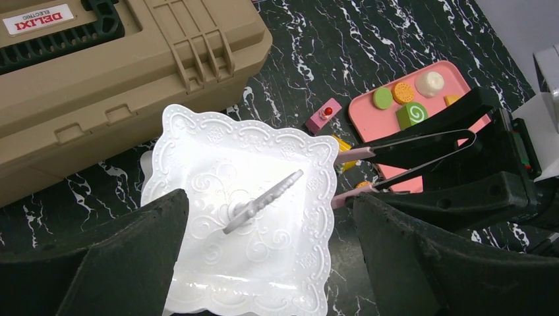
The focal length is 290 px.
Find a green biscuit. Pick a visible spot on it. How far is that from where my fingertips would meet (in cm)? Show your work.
Where the fingertips would meet: pixel (269, 194), depth ~ 14.9 cm
Green biscuit: pixel (383, 99), depth ~ 57.2 cm
Ahead = object depth - fingertip depth = 57.2 - 14.9 = 42.3 cm
Right of the fingertips ~ 22.2 cm
Down from the fingertips ~ -14.2 cm
Distance = sqrt(ahead**2 + right**2 + down**2) = sqrt(42.3**2 + 22.2**2 + (-14.2)**2) = 49.8 cm
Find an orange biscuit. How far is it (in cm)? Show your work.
Position in the image: (402, 90)
Opposite edges: (400, 82), (406, 103)
Apparent size = sqrt((406 - 400)**2 + (103 - 82)**2) = 22 px
Real size ~ 4.6 cm
Distance = focal length * real size / apparent size = 290 * 4.6 / 22 = 60.6 cm
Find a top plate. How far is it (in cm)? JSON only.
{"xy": [255, 270], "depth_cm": 21.4}
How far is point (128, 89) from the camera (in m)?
0.291
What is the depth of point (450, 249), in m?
0.073
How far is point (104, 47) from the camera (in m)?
0.272
